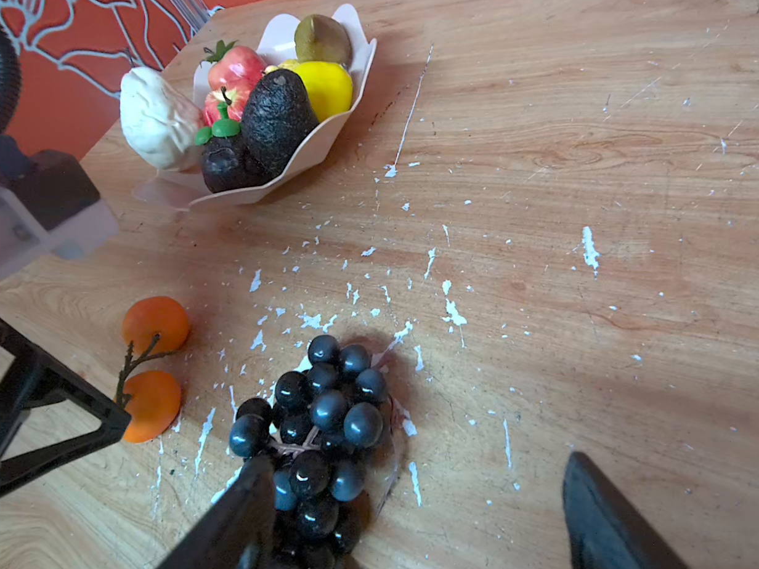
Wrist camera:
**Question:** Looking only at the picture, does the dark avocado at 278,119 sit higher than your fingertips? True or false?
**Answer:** true

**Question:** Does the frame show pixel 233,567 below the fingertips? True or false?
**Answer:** true

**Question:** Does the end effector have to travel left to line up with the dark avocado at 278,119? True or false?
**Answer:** true

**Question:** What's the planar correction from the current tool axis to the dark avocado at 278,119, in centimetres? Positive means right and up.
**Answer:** (-10.8, 2.7)

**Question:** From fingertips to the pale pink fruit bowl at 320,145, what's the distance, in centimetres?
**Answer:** 28.1

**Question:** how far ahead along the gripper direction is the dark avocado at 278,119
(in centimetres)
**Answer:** 24.5

